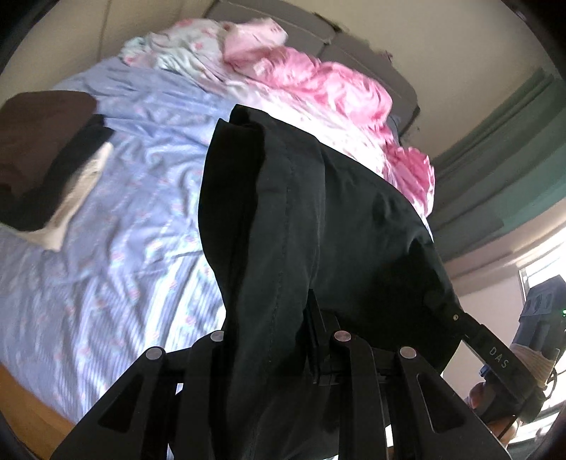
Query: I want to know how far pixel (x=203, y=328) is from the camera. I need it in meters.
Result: 0.305 m
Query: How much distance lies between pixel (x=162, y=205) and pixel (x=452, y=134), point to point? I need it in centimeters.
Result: 246.6 cm
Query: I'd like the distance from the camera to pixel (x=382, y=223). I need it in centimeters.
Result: 17.0 cm
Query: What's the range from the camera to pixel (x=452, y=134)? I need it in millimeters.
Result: 1474 mm
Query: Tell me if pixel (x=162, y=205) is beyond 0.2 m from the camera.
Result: yes
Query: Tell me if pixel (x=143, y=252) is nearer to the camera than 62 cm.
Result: yes
